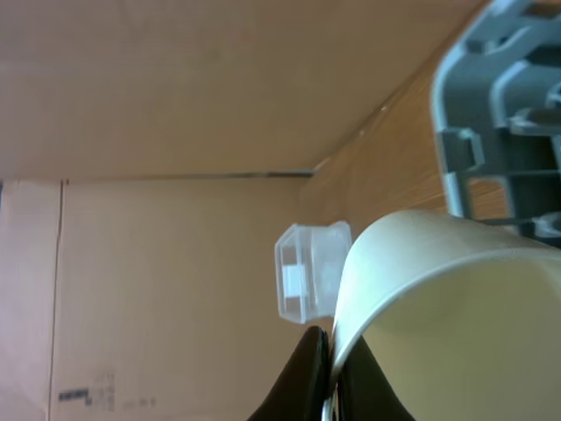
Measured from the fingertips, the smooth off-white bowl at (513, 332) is 7.3 centimeters away.
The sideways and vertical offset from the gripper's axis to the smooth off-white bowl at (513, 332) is 6.3 centimeters right and 2.2 centimeters down.
